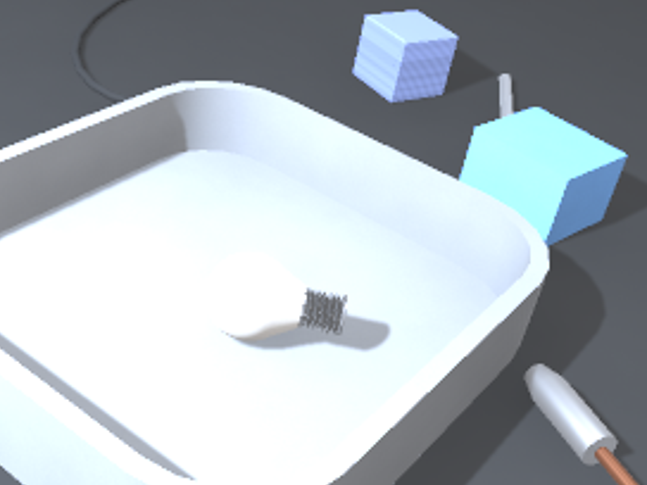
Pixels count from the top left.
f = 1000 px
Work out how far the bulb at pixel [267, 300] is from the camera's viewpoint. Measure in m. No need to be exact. around 0.27 m
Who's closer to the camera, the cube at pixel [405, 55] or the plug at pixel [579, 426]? the plug
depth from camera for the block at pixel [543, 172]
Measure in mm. around 353 mm
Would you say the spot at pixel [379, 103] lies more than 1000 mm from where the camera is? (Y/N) N
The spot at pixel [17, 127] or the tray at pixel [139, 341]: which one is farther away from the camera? the spot at pixel [17, 127]
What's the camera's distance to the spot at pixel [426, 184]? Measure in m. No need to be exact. around 0.33 m
